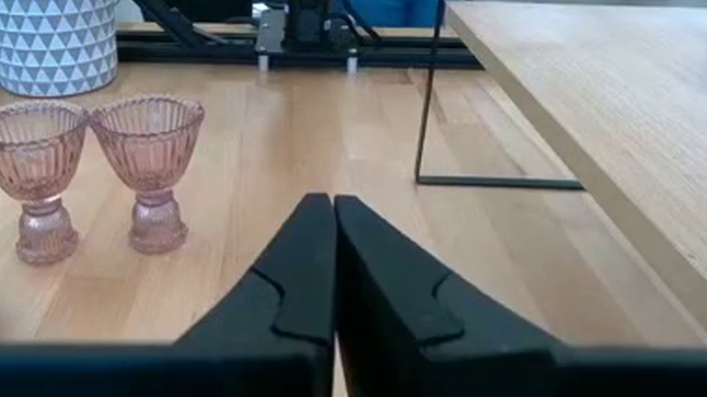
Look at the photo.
(1) Which way should I jog the tool to line it up with the black frame rail at x=449, y=180, left or right? Answer in a sentence.
Solution: I'd say right.
(2) Distance the end effector must still advance to come level with the black frame rail at x=449, y=180? Tell me briefly.
Solution: The black frame rail at x=449, y=180: 34.1 cm.
